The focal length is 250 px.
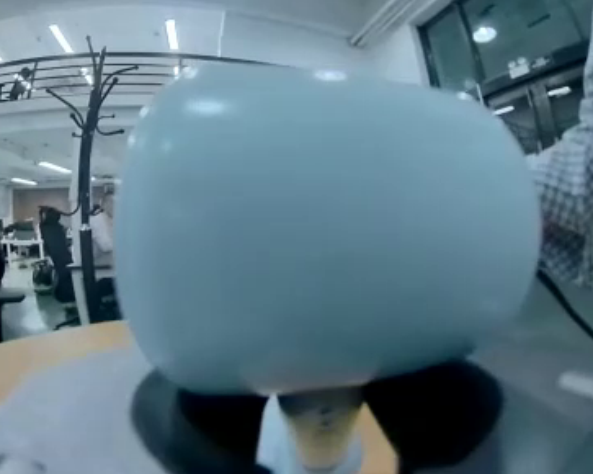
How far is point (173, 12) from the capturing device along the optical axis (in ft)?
9.667

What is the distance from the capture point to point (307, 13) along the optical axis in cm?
335.2

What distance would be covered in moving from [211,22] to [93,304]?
493.6 cm

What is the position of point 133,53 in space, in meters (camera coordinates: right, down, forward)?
(-2.489, -2.625, 2.620)

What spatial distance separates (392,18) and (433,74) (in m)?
1.260

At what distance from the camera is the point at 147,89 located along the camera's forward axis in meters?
2.859

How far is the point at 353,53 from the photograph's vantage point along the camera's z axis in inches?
158.45

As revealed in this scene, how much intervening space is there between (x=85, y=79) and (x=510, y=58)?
20.568 ft

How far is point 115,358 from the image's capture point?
0.399 m

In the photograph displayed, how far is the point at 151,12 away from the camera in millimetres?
2821

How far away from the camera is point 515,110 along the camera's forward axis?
2.315m

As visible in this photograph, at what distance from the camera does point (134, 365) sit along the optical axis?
0.388 m

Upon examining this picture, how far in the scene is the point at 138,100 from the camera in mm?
2565

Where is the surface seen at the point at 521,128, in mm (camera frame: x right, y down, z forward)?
(2984, -1304, 2311)

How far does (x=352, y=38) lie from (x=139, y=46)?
4433mm

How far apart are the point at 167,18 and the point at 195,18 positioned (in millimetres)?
530

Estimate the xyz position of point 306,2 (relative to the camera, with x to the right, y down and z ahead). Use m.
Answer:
(0.158, -4.153, 3.175)
